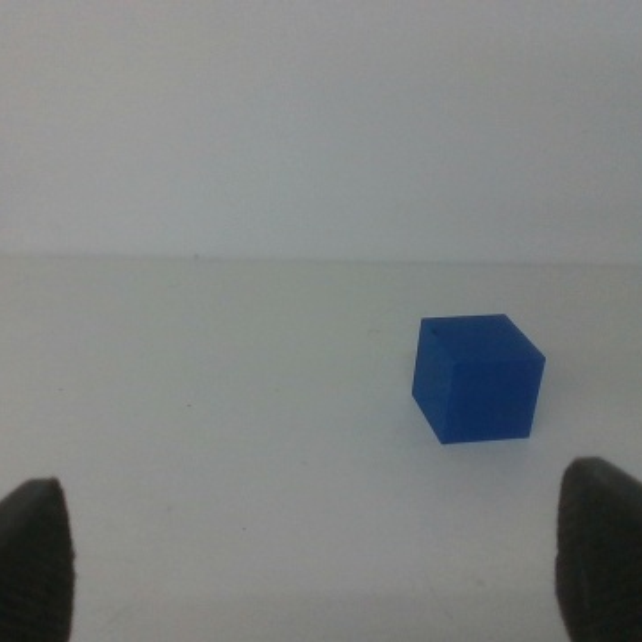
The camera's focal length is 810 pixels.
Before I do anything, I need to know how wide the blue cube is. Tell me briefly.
3.0 inches, roughly.

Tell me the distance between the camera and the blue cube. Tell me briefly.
16.6 inches.

